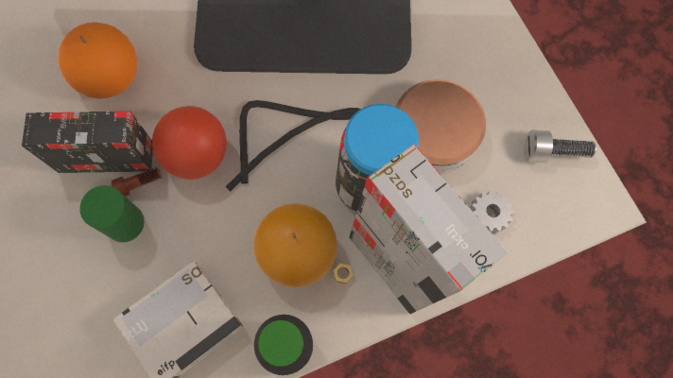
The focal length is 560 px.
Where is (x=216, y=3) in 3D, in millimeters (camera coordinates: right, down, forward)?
(-123, -192, 577)

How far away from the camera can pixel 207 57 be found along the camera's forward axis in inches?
22.01

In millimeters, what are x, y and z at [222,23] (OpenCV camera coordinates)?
(-116, -169, 571)

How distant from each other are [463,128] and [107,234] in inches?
13.04

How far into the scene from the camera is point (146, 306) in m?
0.469

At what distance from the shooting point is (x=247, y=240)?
0.517 meters

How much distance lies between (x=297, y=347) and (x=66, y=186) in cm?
29.5

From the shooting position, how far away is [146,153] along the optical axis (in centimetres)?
51.5

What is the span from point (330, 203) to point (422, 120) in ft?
0.376

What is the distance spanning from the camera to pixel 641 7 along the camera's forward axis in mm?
1636

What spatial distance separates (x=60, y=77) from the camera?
1.828 ft

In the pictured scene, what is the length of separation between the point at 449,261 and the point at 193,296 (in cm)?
23.8

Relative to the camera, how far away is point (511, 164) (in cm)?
54.9

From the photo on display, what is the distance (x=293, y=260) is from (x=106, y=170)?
0.212 meters

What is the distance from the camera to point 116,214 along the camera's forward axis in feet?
1.505

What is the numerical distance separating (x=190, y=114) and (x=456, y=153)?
0.780 ft

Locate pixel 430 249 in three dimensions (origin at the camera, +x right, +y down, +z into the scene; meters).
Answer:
(0.056, 0.036, 0.338)

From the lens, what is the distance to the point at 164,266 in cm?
50.7
